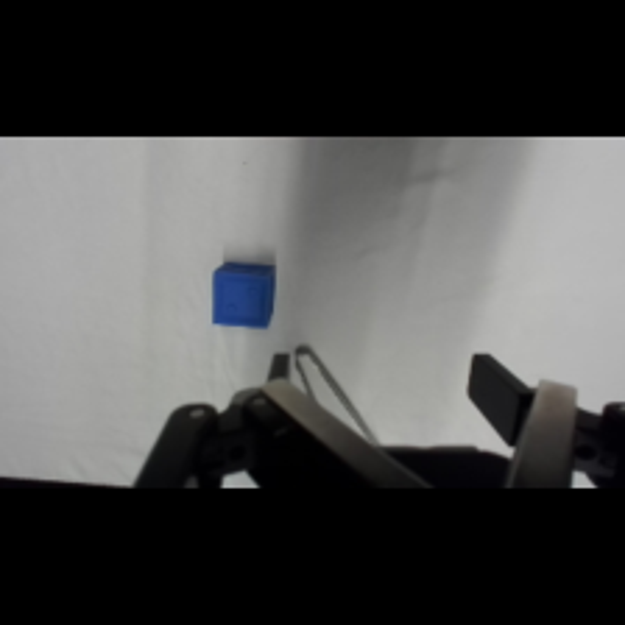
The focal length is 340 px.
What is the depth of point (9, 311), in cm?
38.5
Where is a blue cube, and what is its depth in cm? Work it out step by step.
Location: (244, 297)
Endpoints: (241, 324), (246, 265)
Size in the image = √((246 - 241)² + (324 - 265)²) = 59 px
Real size ≈ 6.0 cm
Distance = focal length · real size / size in the image = 340 · 6.0 / 59 = 34.6 cm
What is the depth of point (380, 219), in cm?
36.6
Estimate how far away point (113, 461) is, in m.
0.452
